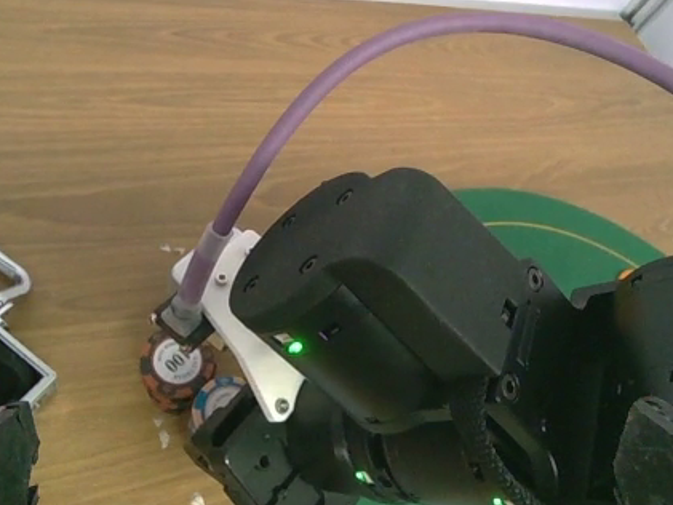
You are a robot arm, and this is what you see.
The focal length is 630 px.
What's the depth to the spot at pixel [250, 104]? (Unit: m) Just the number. 0.502
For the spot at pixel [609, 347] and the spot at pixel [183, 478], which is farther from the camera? spot at pixel [183, 478]
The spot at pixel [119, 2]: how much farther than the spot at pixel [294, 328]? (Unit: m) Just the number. 0.335
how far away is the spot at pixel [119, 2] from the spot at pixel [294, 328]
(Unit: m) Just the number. 0.440
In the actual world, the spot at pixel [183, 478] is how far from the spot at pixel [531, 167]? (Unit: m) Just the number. 0.413
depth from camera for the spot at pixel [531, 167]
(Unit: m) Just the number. 0.589
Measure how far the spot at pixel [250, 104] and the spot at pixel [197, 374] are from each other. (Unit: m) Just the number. 0.245
